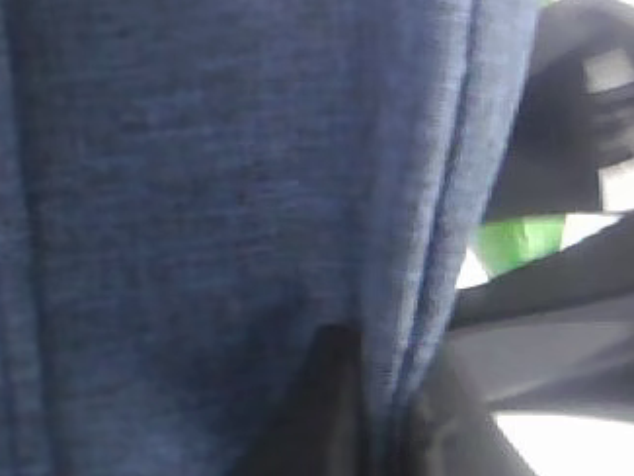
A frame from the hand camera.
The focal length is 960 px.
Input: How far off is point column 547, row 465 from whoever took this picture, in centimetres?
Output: 42.3 cm
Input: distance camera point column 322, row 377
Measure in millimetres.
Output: 103 mm
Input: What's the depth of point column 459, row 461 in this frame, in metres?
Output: 0.087 m
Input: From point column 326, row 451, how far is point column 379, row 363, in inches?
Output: 0.8 in
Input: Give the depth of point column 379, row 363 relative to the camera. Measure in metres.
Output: 0.107 m
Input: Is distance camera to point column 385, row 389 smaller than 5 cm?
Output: No
